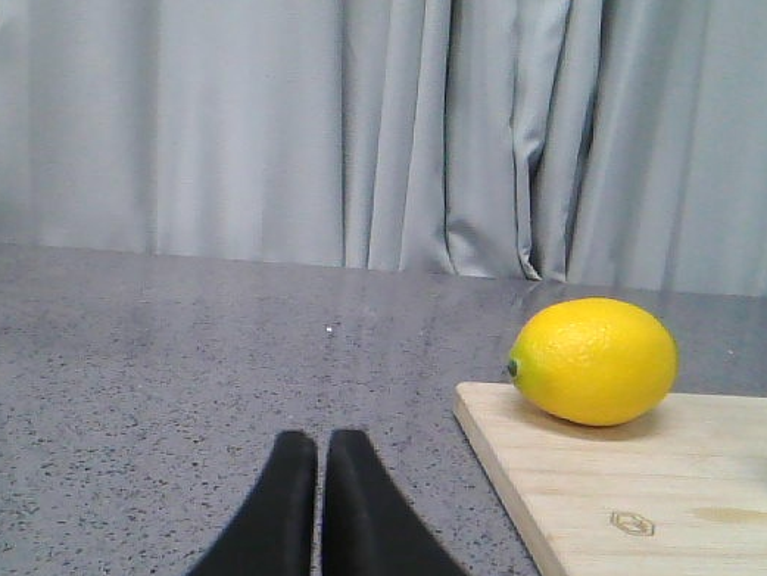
(1) Can you estimate how wide the lemon at x=592, y=360 actually is? Use a full sentence.
Solution: Edge to edge, the lemon at x=592, y=360 spans 7.9 cm.
